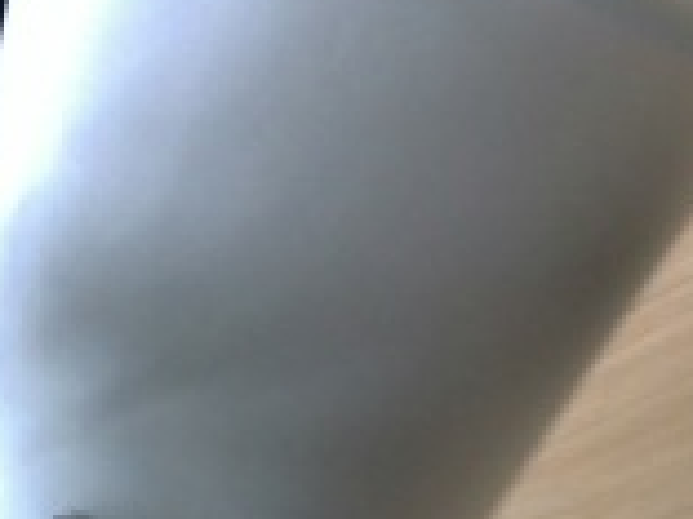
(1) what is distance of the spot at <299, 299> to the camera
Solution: 7.5 centimetres
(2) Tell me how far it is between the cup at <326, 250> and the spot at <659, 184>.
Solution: 2.7 centimetres
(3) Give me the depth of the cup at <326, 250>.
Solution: 7.4 centimetres
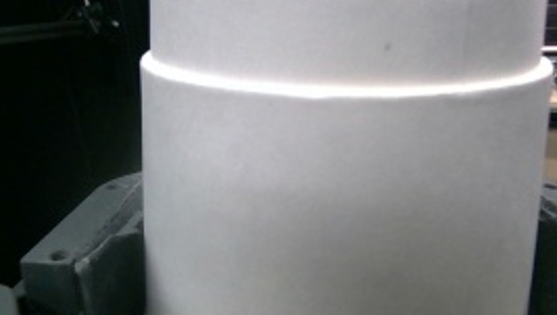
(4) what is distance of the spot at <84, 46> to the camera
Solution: 131.6 centimetres
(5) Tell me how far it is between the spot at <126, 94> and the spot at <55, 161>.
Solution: 28.5 centimetres
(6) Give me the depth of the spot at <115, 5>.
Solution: 129.0 centimetres
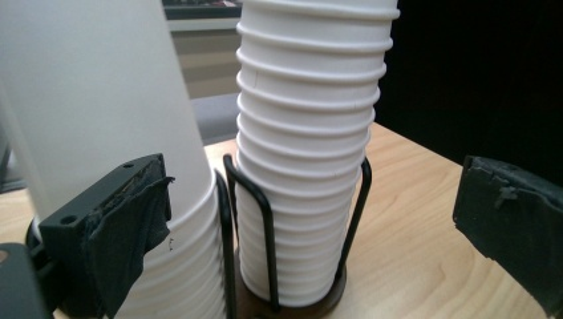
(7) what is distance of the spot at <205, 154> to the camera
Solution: 15.2 centimetres
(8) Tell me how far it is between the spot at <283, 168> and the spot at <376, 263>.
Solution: 18.0 centimetres
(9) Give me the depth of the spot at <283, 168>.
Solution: 16.6 centimetres
